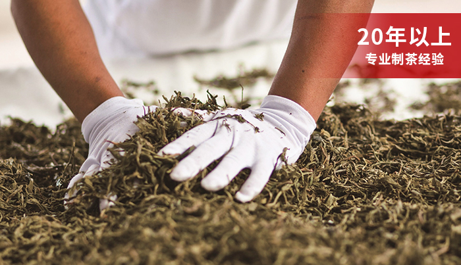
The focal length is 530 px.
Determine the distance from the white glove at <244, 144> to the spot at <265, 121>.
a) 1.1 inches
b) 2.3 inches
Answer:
b) 2.3 inches
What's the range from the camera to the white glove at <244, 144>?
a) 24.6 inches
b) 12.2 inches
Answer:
a) 24.6 inches
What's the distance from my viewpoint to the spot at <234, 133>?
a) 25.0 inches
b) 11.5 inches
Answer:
a) 25.0 inches
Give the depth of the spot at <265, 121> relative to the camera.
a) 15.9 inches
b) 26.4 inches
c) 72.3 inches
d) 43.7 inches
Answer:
b) 26.4 inches
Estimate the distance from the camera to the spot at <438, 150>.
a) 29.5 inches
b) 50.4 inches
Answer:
a) 29.5 inches
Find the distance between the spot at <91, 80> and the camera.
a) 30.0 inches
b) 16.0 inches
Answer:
a) 30.0 inches
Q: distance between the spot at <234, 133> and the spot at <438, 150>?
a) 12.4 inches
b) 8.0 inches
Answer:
a) 12.4 inches
